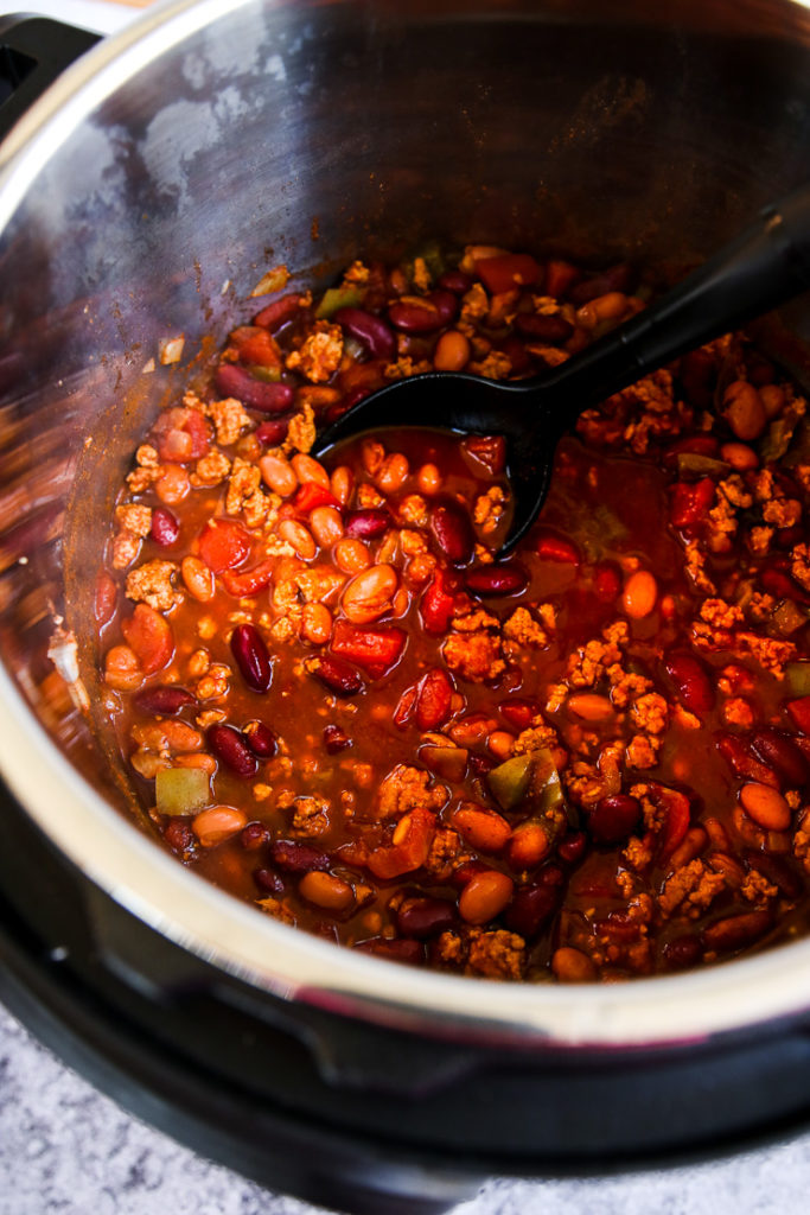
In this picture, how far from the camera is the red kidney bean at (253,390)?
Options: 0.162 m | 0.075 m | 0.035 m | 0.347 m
0.347 m
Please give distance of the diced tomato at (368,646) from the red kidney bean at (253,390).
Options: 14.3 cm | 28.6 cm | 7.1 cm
7.1 cm
